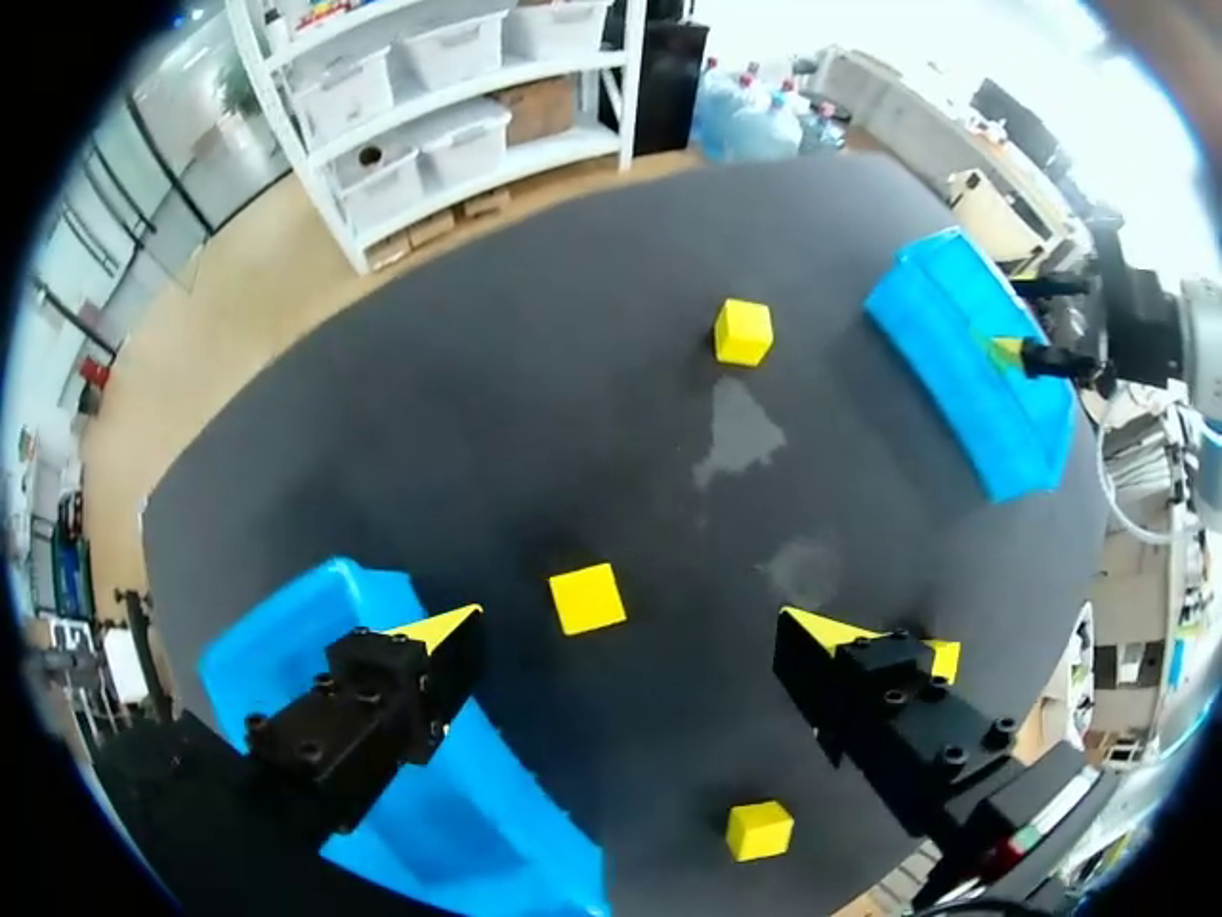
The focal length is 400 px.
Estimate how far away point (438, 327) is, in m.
0.255
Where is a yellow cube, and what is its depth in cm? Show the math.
Pixel: (583, 593)
Edge pixels: (555, 608), (618, 591)
Span in the image = sqrt((618 - 555)^2 + (608 - 591)^2) = 65 px
True span ≈ 3.2 cm
Depth = focal length * true span / span in the image = 400 * 3.2 / 65 = 19.7 cm
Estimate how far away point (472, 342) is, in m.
0.253
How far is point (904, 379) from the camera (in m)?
0.276
